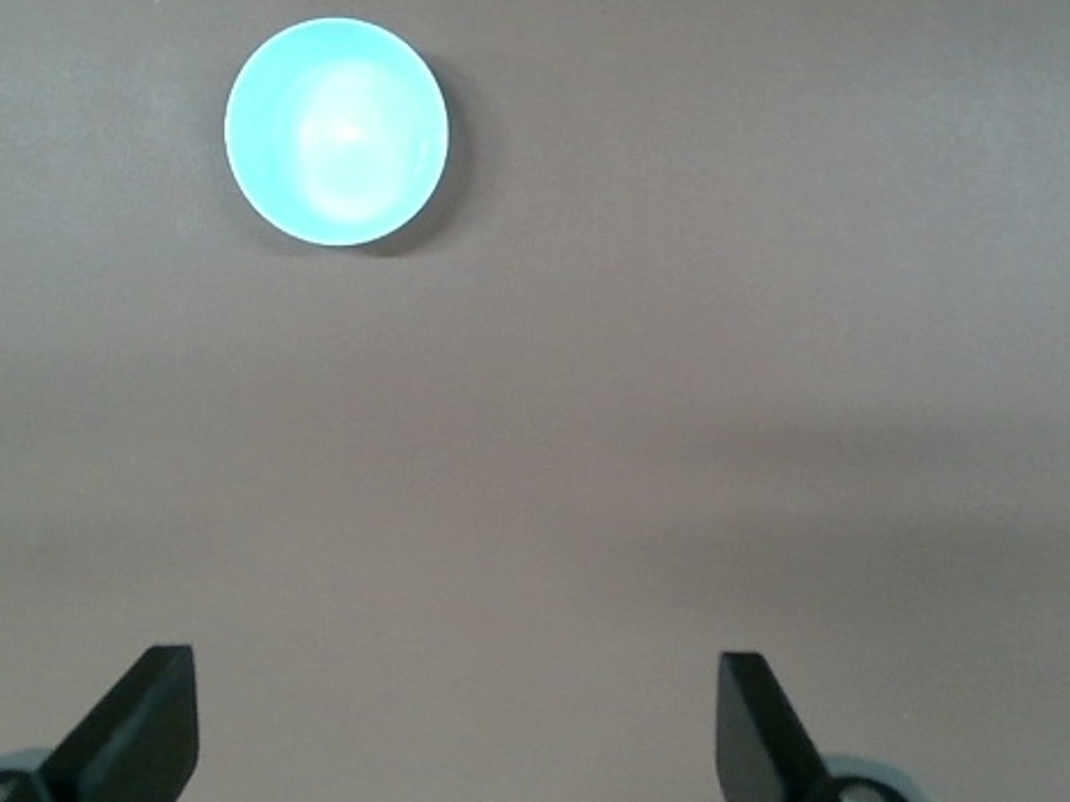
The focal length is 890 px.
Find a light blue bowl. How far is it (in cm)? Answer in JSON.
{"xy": [337, 111], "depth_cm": 50.8}
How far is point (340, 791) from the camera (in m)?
0.56
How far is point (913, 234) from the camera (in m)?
0.52
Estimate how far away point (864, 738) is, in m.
0.55
